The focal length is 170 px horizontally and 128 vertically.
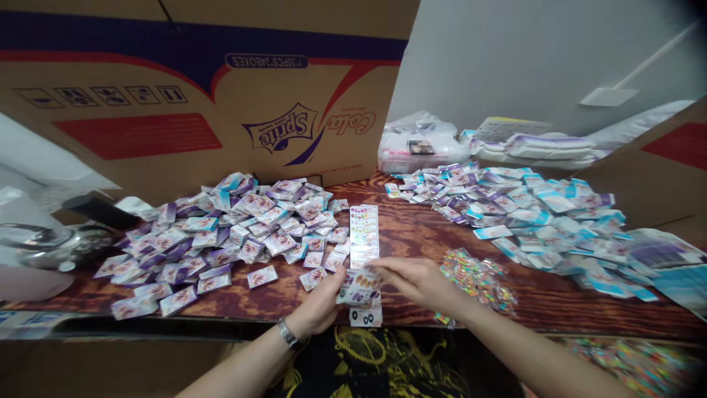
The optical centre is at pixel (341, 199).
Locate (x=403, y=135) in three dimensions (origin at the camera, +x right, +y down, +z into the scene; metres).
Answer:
(0.267, -0.365, 0.742)

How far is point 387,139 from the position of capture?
28.13 inches

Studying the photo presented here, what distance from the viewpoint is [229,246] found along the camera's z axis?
41.8 cm

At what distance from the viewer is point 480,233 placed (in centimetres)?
52.7

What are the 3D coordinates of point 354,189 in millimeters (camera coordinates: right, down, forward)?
(49, -50, 665)

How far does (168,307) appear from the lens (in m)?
0.35

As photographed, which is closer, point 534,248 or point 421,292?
point 421,292

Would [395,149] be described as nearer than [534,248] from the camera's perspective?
No

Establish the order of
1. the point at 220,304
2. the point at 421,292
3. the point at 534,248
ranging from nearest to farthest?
the point at 421,292, the point at 220,304, the point at 534,248

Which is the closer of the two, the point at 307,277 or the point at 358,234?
the point at 307,277

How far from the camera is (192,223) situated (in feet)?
1.30

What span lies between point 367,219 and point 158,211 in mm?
526

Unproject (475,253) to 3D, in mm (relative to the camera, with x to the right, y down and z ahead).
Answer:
(365, 194, 473)

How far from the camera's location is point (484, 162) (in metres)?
0.65

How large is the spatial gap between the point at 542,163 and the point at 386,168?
534 millimetres

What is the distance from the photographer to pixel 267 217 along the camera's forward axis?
15.59 inches

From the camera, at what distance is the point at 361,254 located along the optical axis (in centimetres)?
42.7

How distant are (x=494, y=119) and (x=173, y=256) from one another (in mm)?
1081

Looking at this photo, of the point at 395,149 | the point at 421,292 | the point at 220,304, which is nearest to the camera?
the point at 421,292

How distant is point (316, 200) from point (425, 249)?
0.35 meters

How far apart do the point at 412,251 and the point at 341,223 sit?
22.3 cm

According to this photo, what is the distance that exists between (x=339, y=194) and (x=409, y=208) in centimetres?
25.6

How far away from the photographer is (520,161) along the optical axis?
615 mm
